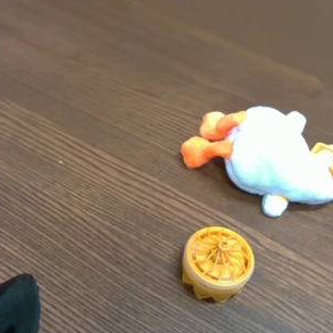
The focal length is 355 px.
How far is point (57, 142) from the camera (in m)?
0.33
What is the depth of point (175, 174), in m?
0.34
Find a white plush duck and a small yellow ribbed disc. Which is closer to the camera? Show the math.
White plush duck: pixel (283, 166), depth ≈ 30.8 cm
Small yellow ribbed disc: pixel (218, 263), depth ≈ 24.6 cm
Compare the depths: 24.6 < 30.8
Closer: small yellow ribbed disc
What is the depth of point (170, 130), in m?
0.39
